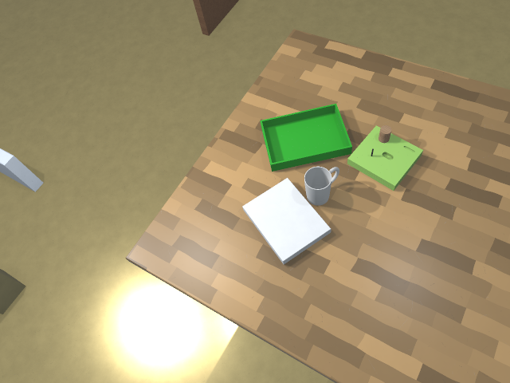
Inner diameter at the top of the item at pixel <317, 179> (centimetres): 7 cm
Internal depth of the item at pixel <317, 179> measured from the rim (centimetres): 9 cm
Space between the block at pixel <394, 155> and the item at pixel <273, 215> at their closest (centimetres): 17 cm
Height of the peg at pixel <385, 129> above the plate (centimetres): 4 cm
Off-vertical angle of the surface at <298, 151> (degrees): 90 degrees
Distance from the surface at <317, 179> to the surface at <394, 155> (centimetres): 23 cm
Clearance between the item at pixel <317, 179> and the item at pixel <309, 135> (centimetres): 7 cm
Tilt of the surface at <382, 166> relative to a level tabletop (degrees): 0 degrees
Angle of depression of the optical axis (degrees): 59 degrees
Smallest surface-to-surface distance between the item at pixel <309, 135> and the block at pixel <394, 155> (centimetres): 1 cm
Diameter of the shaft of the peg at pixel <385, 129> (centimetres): 3 cm
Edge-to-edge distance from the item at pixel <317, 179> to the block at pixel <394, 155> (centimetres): 6 cm
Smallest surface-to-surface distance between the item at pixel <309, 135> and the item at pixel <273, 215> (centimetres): 5 cm
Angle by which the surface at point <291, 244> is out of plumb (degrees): 90 degrees
